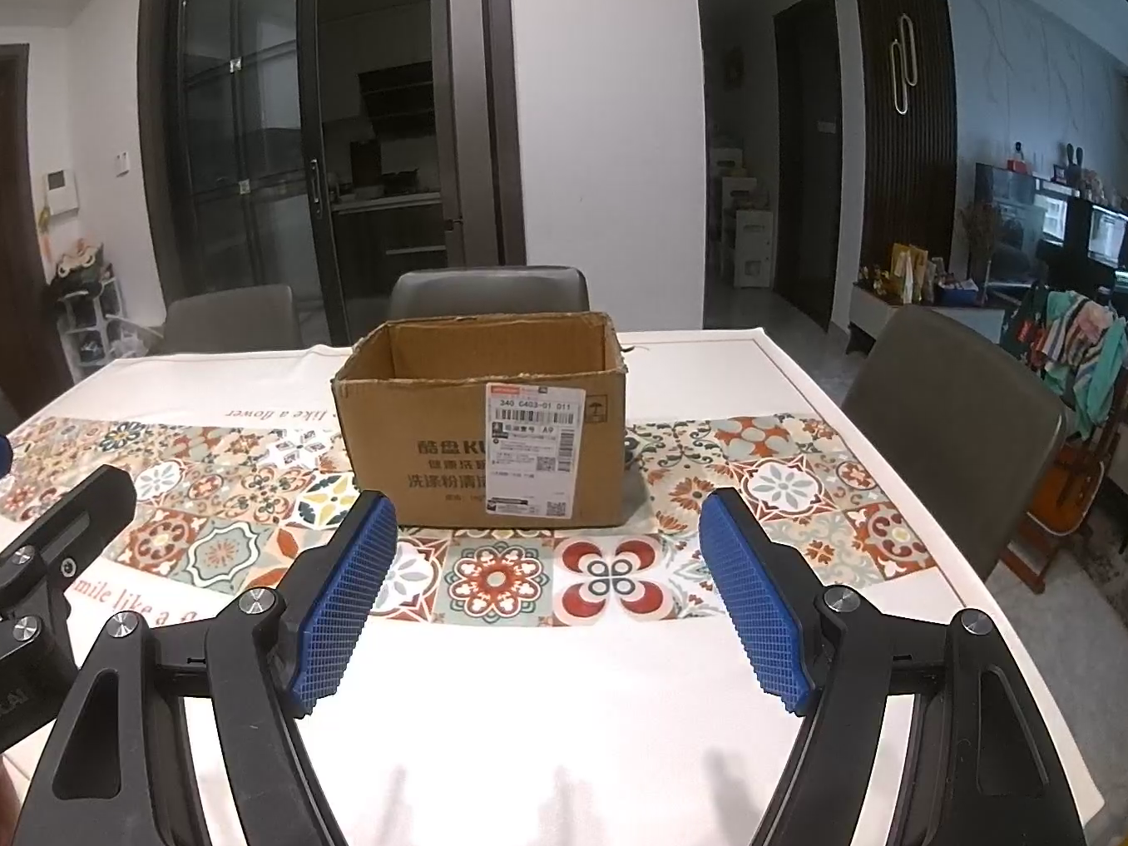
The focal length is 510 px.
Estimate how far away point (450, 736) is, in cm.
24.9
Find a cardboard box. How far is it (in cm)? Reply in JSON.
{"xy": [412, 388], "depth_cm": 37.7}
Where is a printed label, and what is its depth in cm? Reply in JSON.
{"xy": [531, 422], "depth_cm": 38.5}
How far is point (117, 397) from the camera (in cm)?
72.9
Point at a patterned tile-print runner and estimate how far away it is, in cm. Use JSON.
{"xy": [231, 504], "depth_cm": 46.5}
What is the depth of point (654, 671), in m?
0.290
